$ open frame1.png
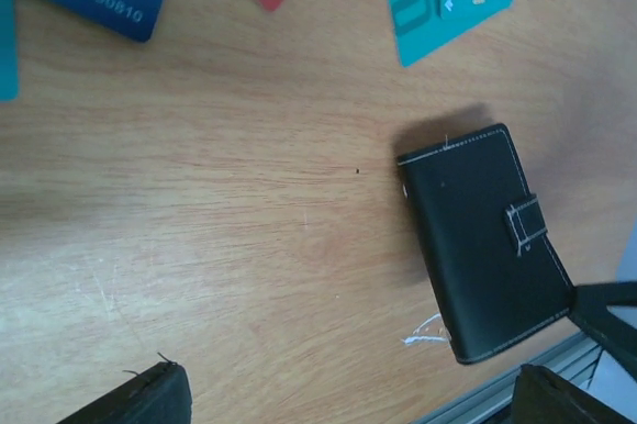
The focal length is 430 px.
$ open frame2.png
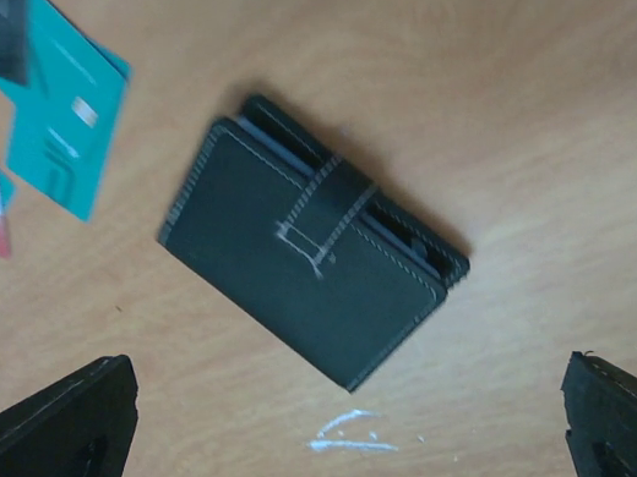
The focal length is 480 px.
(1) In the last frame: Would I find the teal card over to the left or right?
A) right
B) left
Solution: B
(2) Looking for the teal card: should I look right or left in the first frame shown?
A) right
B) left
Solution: A
